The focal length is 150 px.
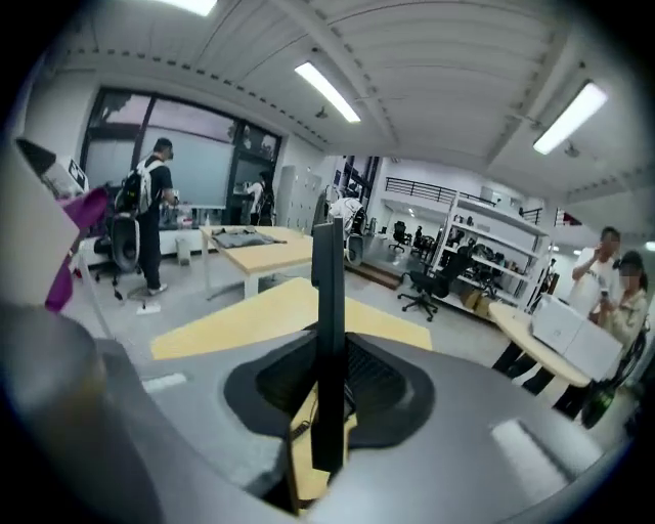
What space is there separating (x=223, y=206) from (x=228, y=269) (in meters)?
1.272

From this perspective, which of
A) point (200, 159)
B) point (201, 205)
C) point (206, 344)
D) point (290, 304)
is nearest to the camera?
point (206, 344)

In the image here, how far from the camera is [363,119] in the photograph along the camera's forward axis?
194.7 cm

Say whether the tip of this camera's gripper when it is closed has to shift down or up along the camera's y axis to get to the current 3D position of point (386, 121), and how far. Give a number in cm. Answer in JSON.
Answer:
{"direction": "up", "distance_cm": 210.3}

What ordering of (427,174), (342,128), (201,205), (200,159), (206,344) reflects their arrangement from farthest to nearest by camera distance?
(427,174), (342,128), (201,205), (200,159), (206,344)

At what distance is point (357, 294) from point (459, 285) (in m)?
1.880

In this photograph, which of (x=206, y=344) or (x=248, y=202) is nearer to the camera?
(x=206, y=344)

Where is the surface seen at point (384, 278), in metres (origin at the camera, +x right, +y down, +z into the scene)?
(0.906, 0.360, 2.532)

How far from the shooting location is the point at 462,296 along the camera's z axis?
79.58 inches

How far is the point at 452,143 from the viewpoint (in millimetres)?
1734

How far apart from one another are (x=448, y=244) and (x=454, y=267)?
0.678m

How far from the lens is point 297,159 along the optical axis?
2847 mm

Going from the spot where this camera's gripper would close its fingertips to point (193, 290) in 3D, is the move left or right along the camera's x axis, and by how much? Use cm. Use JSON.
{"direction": "left", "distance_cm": 139.6}

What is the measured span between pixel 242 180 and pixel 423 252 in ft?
17.831

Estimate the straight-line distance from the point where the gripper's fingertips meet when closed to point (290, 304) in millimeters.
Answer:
395

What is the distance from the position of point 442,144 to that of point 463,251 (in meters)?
1.813

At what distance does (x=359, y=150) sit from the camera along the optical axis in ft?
9.412

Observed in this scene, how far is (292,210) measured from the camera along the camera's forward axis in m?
2.768

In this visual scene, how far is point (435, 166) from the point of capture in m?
5.318

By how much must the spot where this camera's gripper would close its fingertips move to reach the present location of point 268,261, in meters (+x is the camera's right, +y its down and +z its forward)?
(-0.292, -0.035, 0.608)

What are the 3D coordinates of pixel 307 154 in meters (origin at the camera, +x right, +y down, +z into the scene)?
(-0.511, -2.273, 3.006)

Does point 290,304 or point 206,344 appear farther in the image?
point 290,304

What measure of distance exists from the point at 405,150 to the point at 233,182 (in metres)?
3.135

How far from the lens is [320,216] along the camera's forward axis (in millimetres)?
3706

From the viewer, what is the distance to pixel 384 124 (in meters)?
1.811

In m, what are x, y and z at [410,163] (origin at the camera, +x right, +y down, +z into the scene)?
(3.570, -4.220, 5.838)
